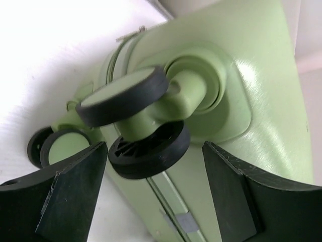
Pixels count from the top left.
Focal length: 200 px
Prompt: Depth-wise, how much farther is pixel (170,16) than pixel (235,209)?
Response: 421 mm.

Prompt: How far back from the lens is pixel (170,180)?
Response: 222 mm.

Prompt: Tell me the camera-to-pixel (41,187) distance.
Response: 71 mm.

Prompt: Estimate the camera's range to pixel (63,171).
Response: 88 mm.

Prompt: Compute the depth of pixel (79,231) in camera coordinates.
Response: 102 mm.

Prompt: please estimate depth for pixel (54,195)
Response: 79 mm.

